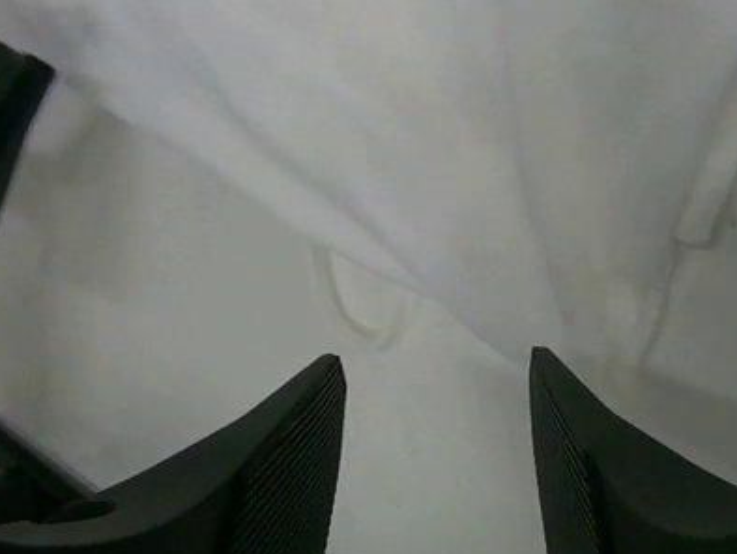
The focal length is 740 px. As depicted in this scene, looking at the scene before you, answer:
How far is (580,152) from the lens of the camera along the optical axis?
17.2 centimetres

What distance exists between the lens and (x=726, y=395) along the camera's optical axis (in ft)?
0.50

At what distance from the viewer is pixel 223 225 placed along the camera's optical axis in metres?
0.29

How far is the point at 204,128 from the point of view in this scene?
0.919 feet

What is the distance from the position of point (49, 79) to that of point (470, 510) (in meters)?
0.23

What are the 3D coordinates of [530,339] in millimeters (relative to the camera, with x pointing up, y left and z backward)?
(-16, -43, -191)

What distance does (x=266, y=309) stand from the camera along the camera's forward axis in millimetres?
277

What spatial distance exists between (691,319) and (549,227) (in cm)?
4.2

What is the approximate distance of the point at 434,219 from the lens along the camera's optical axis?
0.21 metres

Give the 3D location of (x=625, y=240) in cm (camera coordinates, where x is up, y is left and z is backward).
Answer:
(0.9, -6.0, -16.6)

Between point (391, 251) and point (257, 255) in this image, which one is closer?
point (391, 251)

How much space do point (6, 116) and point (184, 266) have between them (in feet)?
0.29

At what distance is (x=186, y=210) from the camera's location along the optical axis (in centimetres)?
31.0

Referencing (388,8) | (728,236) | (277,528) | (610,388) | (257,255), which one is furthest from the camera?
(257,255)

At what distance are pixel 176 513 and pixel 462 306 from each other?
0.14m

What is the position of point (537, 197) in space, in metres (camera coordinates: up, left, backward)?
(0.020, -0.043, -0.183)

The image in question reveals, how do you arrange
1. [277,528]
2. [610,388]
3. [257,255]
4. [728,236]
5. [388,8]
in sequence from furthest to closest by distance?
[257,255], [388,8], [610,388], [728,236], [277,528]

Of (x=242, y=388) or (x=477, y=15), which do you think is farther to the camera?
(x=242, y=388)

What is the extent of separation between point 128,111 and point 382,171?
151 mm

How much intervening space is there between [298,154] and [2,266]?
1.009ft

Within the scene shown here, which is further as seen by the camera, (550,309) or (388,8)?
(388,8)

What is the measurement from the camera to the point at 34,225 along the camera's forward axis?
0.43m

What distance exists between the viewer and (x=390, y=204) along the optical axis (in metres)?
0.22
